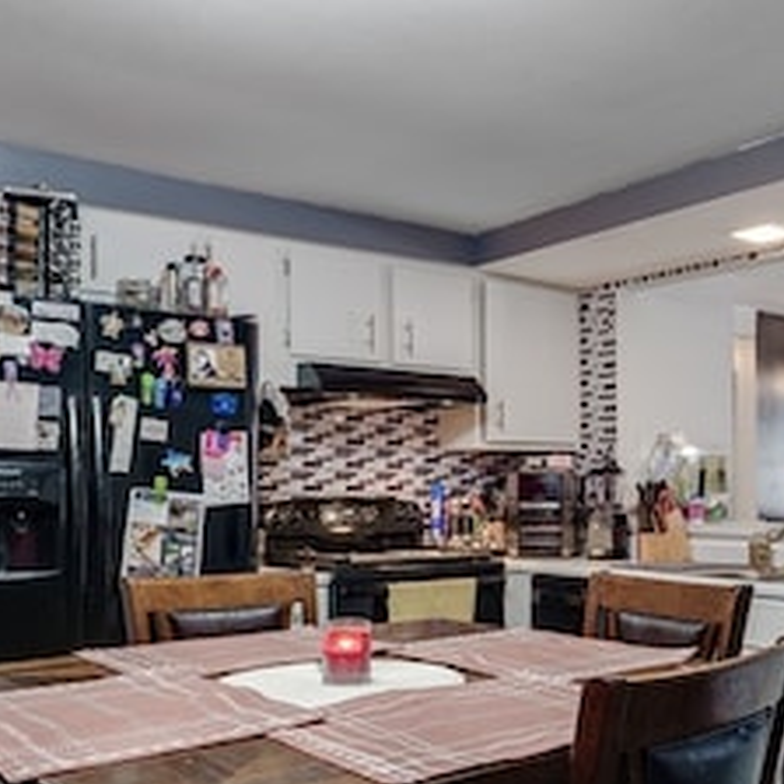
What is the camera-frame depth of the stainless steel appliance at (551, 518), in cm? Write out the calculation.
Edges: (546, 467), (546, 557)
Real span parallel to the image plane ≈ 38.1 cm
Apparent span = 557 - 467 = 90 px
Focal length ≈ 1050 px
Depth = focal length · real span / apparent span = 1050 · 38.1 / 90 = 444.5 cm
